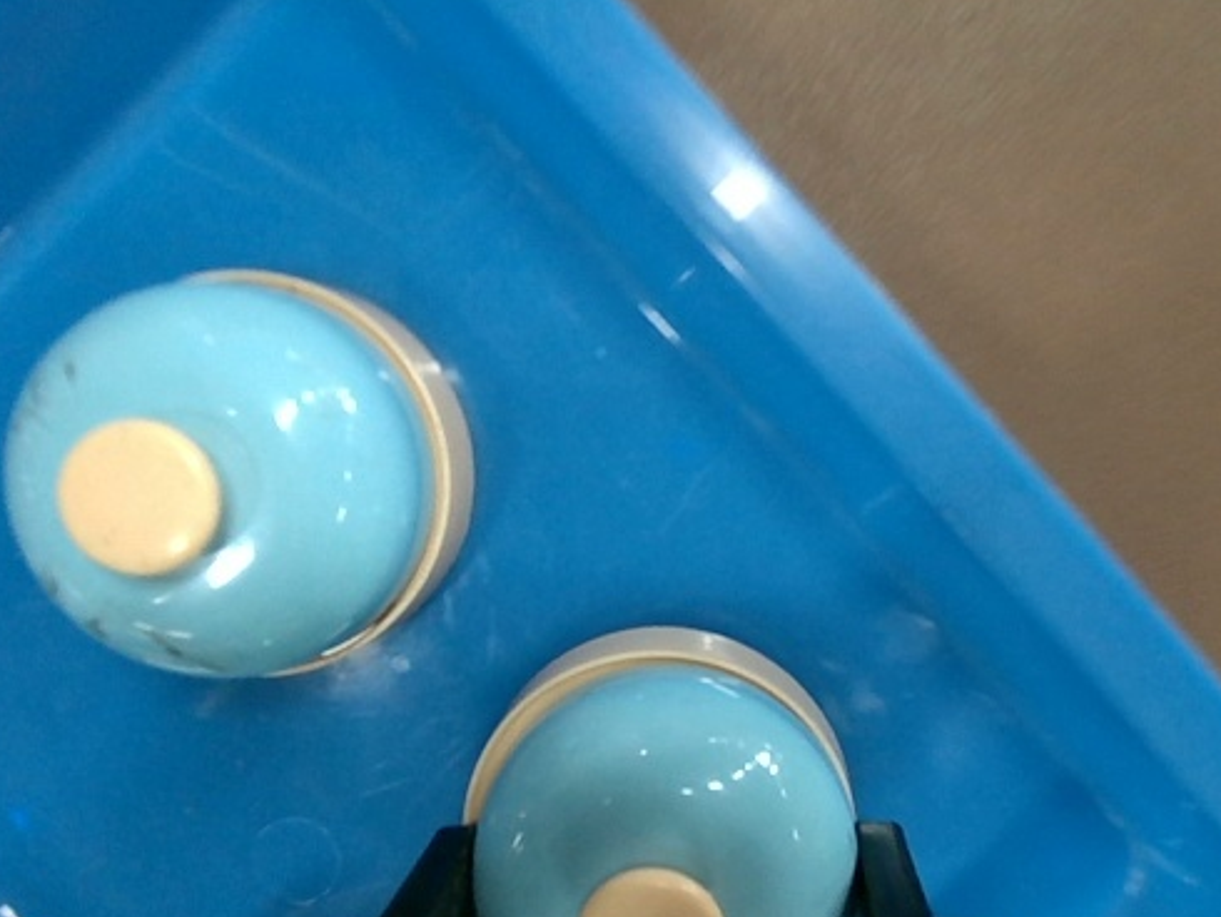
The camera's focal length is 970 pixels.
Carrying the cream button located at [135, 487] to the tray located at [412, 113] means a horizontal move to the right in the frame.
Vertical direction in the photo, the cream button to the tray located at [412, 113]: up.
